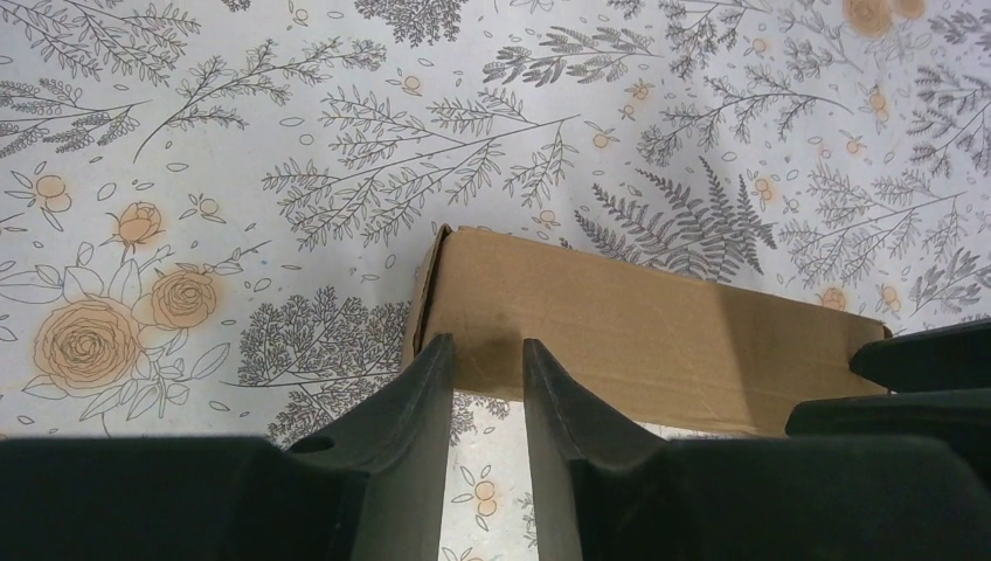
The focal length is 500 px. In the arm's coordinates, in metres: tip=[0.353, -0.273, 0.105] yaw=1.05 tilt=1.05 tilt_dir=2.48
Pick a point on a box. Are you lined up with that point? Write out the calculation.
Box: pixel (704, 355)
Where the gripper would land if lowered vertically: (486, 349)
Gap right in the image: about 0.077 m
Gap up in the image: about -0.002 m
Image right, in the arm's axes = (cos(yaw), sin(yaw)) = (cos(1.05), sin(1.05)) = (0.498, 0.867)
Image up, in the arm's axes = (-sin(yaw), cos(yaw)) = (-0.867, 0.498)
Move = gap right * image right + gap up * image up = 0.077 * (0.498, 0.867) + (-0.002) * (-0.867, 0.498) = (0.040, 0.066) m
New position = tip + move = (0.353, -0.273) + (0.040, 0.066) = (0.393, -0.207) m
Distance to move = sqrt(0.040^2 + 0.066^2) = 0.077 m
Lined up (within 0.02 m)? 0.077 >= 0.02, so no
